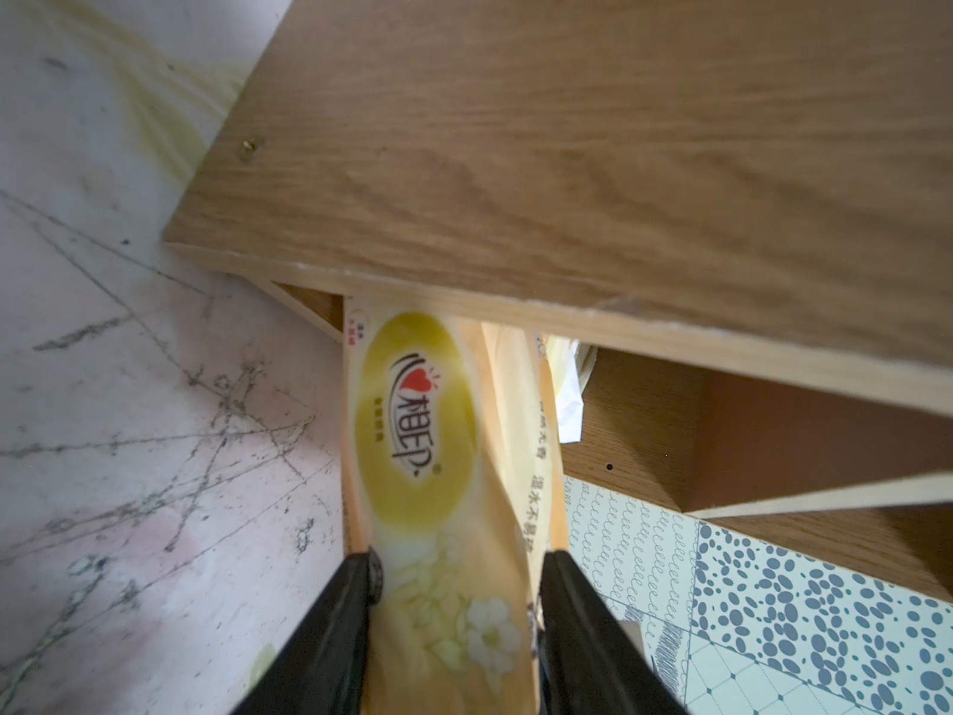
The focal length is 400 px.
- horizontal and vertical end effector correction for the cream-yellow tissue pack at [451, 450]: left 1 millimeter, up 32 millimeters
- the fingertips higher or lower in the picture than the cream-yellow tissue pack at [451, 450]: lower
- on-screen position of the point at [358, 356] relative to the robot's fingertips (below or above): above
